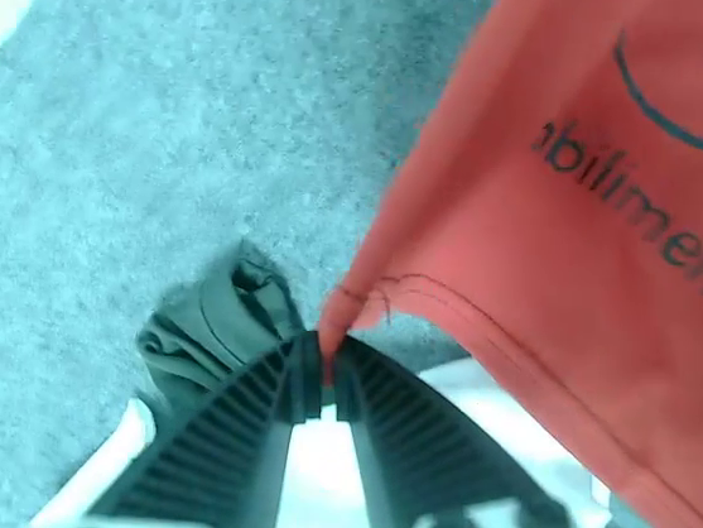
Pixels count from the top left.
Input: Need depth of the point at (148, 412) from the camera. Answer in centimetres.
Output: Roughly 29.3 centimetres
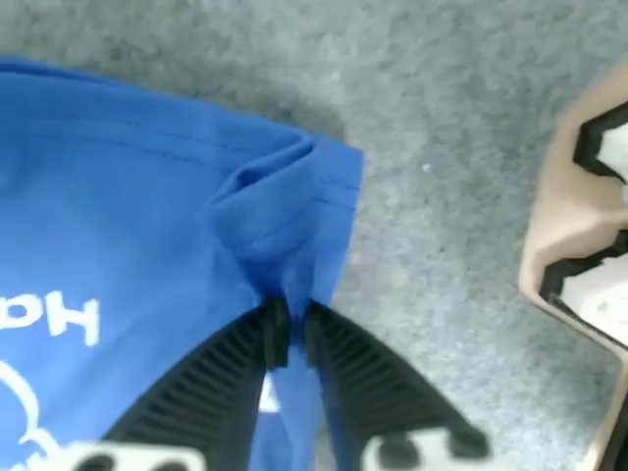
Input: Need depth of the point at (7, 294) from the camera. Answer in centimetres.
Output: Roughly 14.9 centimetres
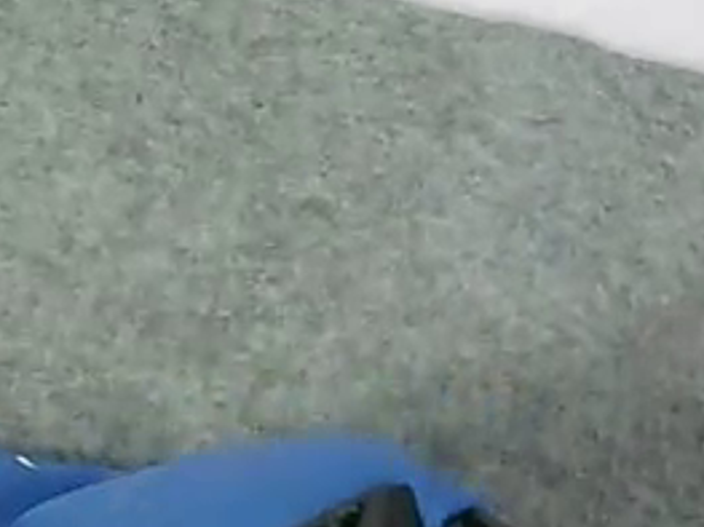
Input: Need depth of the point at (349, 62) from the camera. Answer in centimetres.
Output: Roughly 43.8 centimetres
